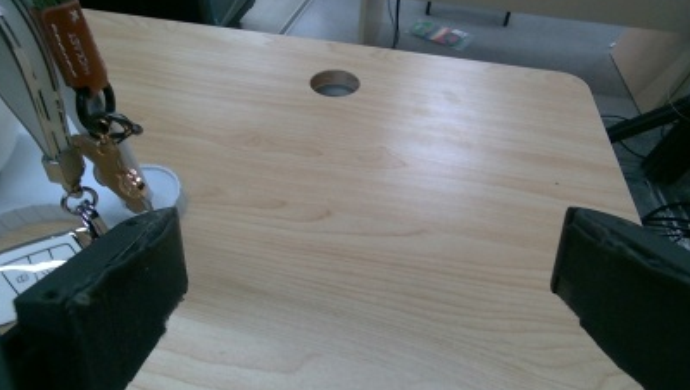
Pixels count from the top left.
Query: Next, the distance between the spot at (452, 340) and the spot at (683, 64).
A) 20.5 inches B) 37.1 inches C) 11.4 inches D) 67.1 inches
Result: D) 67.1 inches
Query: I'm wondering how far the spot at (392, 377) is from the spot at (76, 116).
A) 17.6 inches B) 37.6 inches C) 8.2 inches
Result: C) 8.2 inches
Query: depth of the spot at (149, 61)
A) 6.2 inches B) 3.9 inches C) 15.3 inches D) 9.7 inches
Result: C) 15.3 inches
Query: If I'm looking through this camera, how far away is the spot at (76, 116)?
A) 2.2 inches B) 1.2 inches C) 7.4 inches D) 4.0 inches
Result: C) 7.4 inches
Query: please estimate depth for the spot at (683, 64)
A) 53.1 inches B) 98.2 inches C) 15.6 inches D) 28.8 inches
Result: A) 53.1 inches
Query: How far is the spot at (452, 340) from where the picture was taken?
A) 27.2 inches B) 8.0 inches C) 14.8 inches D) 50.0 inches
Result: B) 8.0 inches
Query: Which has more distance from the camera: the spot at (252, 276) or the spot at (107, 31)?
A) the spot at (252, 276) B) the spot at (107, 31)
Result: B) the spot at (107, 31)
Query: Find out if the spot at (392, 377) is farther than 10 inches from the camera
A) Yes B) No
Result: B) No
